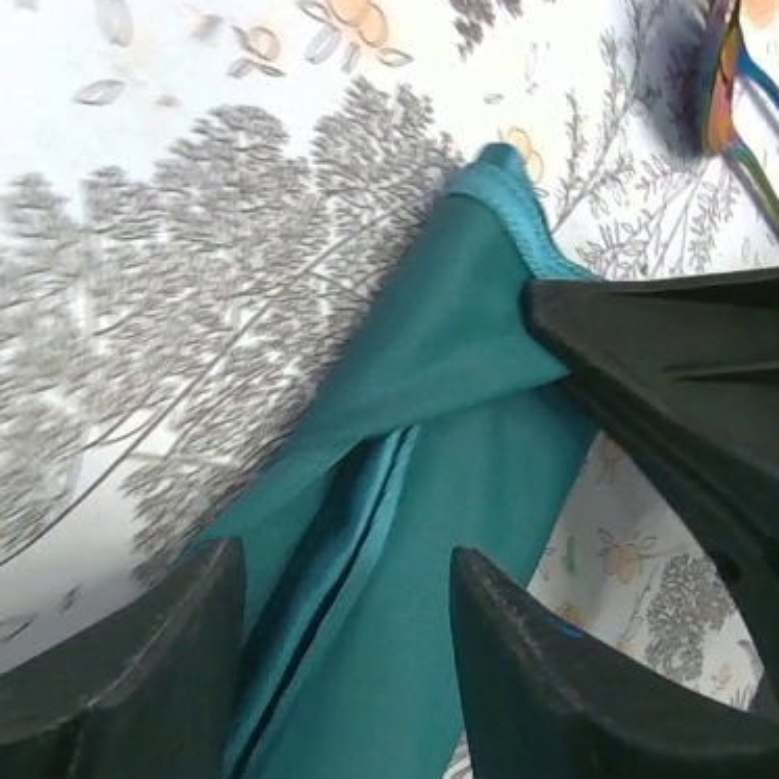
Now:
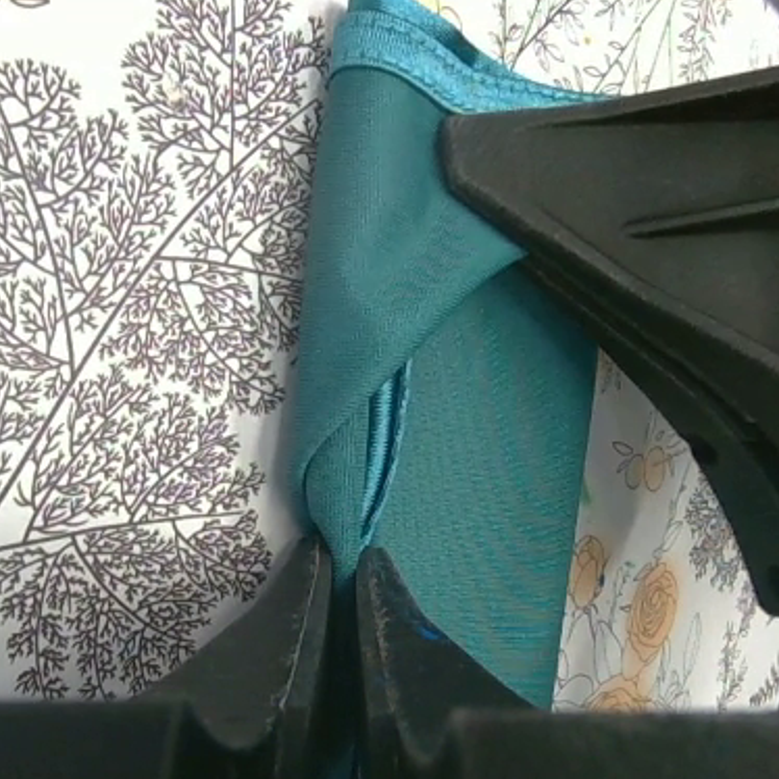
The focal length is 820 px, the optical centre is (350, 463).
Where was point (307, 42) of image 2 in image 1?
[437, 149]
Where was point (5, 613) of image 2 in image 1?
[139, 511]
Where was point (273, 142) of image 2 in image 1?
[402, 213]
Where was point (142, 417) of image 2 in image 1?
[270, 388]
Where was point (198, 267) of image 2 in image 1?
[333, 288]
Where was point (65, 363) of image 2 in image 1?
[230, 329]
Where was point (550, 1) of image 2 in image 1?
[606, 168]
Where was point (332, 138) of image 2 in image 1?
[445, 219]
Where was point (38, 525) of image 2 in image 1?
[179, 448]
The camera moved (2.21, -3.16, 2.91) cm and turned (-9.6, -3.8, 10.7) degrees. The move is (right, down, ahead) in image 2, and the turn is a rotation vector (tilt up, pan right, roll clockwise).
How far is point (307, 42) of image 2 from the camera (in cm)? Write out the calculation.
Match in image 1: (437, 149)
Lens distortion: small
Corrected for the turn = (437, 149) rotated by (9.6, 3.8, -10.7) degrees = (423, -41)
Shift in x = 423 - 307 = 116 px
Pixels from centre = 423 - 350 = 73 px
Depth = (focal length · move right - pixels from centre · move ahead) / shift = (820 · 2.21 - 73 · 2.91) / 116 = (1812.2 - 212.43) / 116 = 1599.77 / 116 = 13.8 cm
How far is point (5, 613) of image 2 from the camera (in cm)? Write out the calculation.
Match in image 1: (139, 511)
Lens distortion: small
Corrected for the turn = (139, 511) rotated by (9.6, 3.8, -10.7) degrees = (195, 407)
Shift in y = 407 - 613 = -206 px
Pixels from centre = 407 - 463 = -56 px
Depth = (focal length · move down - pixels from centre · move ahead) / shift = (820 · (-3.16) - (-56) · 2.91) / (-206) = (-2591.2 - (-162.96)) / (-206) = -2428.24 / (-206) = 11.8 cm
